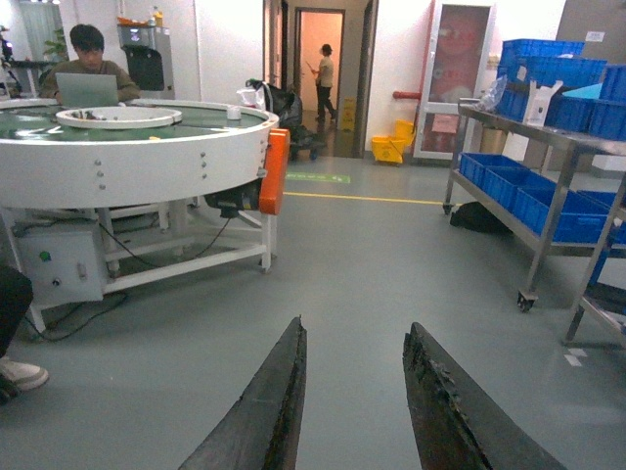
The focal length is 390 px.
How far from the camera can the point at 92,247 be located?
1.571 metres

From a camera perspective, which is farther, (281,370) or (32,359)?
(32,359)

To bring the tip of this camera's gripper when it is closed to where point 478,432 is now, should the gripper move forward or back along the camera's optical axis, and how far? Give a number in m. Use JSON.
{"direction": "back", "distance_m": 0.036}

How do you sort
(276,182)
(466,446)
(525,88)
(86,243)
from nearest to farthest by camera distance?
(466,446) → (86,243) → (276,182) → (525,88)

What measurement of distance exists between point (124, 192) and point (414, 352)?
158.5 cm

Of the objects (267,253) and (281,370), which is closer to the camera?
(281,370)

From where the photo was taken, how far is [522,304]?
2054 millimetres

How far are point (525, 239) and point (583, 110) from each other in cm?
73.7

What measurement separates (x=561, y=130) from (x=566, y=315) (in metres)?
0.981

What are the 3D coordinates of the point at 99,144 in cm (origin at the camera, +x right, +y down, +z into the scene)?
(-77.3, -35.5, 137.8)

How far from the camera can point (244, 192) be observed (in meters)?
1.963

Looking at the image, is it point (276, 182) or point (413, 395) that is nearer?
point (413, 395)

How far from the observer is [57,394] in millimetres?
1418

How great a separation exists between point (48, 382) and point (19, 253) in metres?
0.503

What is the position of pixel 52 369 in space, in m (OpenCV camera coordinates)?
(-1.036, 0.486, 1.524)

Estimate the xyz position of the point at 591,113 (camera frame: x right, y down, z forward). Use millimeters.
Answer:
(1418, -687, 2023)

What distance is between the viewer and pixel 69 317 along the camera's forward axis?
1.826 meters

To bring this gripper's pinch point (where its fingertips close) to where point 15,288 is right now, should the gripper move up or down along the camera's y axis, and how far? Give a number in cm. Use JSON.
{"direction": "down", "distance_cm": 11.1}

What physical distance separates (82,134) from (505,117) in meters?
2.472

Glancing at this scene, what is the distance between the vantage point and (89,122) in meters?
1.847

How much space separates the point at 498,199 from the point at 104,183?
2200 mm

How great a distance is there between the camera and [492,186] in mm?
2573

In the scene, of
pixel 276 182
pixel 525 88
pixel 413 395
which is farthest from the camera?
pixel 525 88

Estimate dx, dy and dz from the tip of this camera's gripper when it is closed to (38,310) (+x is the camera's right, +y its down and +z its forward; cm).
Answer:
(-117.5, 25.2, 153.1)

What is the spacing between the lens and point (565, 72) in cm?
232.3

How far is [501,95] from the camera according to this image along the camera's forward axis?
269.2 centimetres

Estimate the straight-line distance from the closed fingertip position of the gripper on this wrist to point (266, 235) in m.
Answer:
2.146
